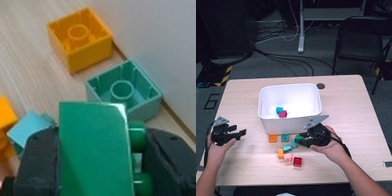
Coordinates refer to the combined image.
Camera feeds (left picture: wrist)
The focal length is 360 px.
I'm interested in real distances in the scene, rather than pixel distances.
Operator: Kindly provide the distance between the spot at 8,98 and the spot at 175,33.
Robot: Approx. 11.6 centimetres.
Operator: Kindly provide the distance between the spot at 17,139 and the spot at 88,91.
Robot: Approx. 5.4 centimetres.
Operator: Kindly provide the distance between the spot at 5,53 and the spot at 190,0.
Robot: Approx. 14.8 centimetres.
